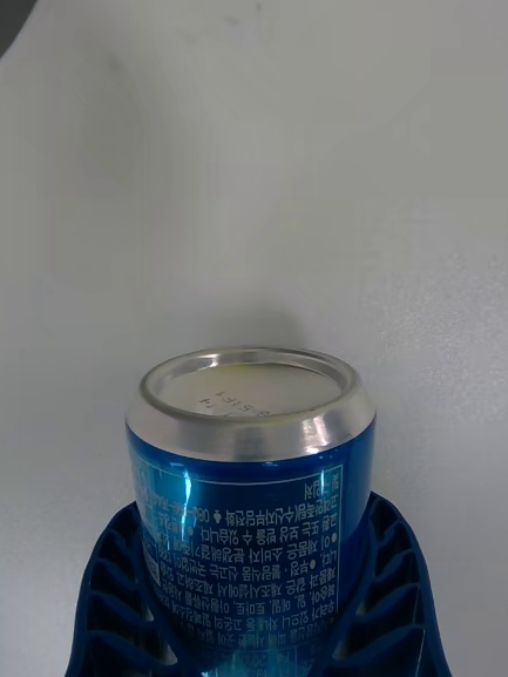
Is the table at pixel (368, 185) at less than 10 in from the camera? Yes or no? yes
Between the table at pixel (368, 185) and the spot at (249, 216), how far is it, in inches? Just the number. 1.5
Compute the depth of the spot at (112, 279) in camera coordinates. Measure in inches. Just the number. 5.9
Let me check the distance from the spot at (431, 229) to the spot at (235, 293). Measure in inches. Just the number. 2.5
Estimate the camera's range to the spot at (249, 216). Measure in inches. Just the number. 5.7
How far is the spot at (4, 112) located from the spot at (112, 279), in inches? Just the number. 2.5
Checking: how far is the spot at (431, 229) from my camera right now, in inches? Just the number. 5.5
